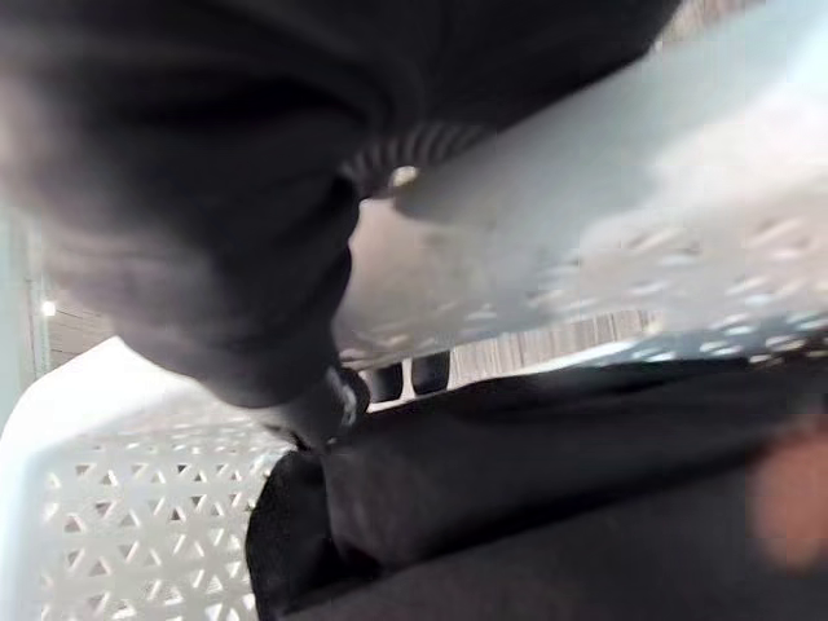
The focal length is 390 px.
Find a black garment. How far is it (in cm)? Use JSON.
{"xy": [585, 494], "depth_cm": 10.2}
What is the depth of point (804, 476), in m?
0.090
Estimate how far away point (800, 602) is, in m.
0.080
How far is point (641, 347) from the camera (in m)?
0.113
